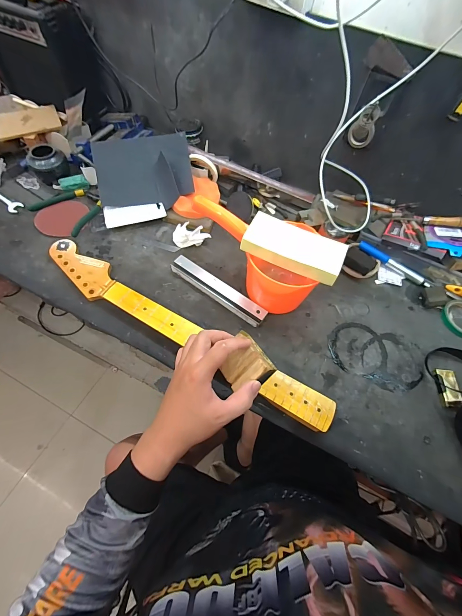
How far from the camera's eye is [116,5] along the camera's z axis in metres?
0.62

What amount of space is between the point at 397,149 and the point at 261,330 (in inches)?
19.13

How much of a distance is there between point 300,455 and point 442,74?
78.7cm

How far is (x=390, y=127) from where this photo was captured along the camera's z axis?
0.58 meters

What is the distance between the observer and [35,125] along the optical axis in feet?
2.30

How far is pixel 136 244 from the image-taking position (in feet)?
2.11

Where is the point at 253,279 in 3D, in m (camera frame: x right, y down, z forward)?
(0.044, -0.056, 0.548)

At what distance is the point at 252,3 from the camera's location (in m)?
0.51

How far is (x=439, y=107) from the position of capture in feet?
1.70

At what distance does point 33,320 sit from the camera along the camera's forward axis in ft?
4.38

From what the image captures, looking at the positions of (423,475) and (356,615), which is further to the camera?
(423,475)

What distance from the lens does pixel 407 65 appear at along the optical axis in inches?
19.60

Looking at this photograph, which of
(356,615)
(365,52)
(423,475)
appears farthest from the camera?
(365,52)

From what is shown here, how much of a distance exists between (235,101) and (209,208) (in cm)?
34.1

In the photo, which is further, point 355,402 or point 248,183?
point 248,183

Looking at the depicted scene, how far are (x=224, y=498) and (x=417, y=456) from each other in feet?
1.21

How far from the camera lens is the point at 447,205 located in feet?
2.08

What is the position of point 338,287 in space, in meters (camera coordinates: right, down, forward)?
(0.241, -0.045, 0.624)

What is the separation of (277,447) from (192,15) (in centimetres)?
95.5

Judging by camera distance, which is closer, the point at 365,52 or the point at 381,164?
the point at 365,52

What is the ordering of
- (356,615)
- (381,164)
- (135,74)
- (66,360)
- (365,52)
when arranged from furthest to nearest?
1. (66,360)
2. (135,74)
3. (381,164)
4. (365,52)
5. (356,615)

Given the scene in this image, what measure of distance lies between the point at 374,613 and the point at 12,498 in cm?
128.8

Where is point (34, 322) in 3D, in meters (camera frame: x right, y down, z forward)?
(-0.953, 0.069, 1.330)
